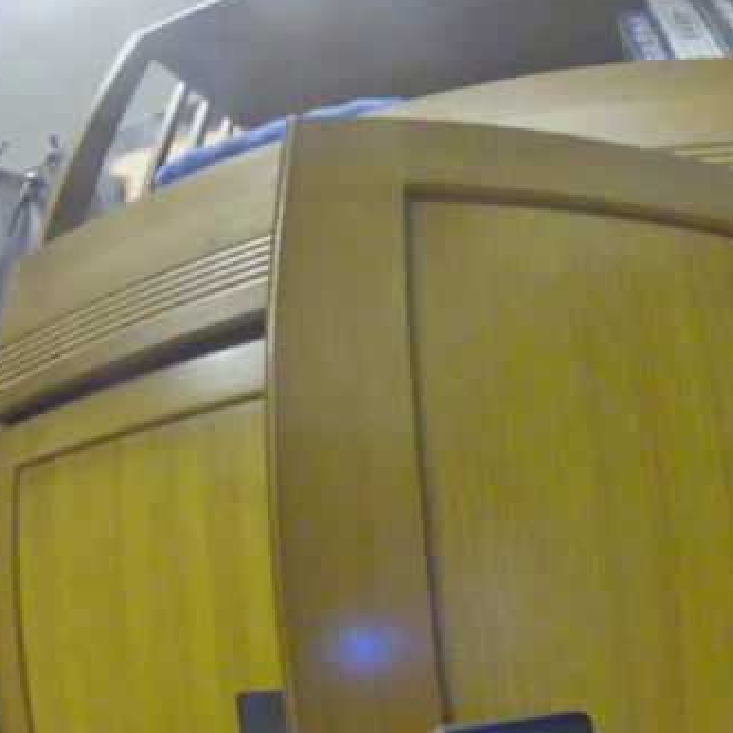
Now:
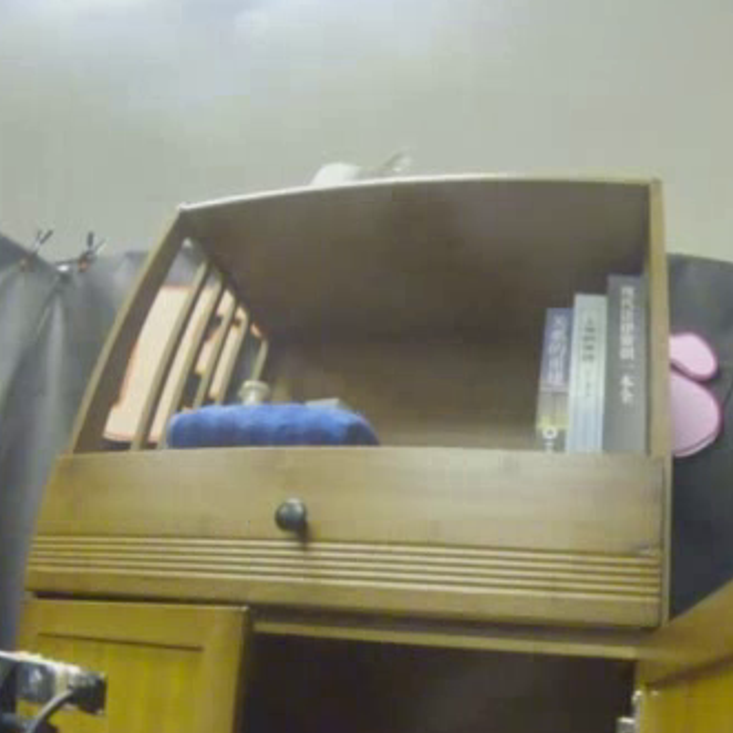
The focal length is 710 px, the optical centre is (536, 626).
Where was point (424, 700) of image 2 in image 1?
hidden
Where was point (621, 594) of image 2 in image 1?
out of view
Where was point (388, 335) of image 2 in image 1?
hidden
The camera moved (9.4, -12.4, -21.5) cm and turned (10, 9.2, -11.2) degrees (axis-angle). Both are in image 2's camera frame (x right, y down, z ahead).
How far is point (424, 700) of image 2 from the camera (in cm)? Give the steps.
Same point in image 1: hidden, so can't triangulate
Depth by eye ≈ 86.5 cm
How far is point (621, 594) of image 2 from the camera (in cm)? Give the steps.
Same point in image 1: out of view, so can't triangulate
Depth by eye ≈ 50.7 cm
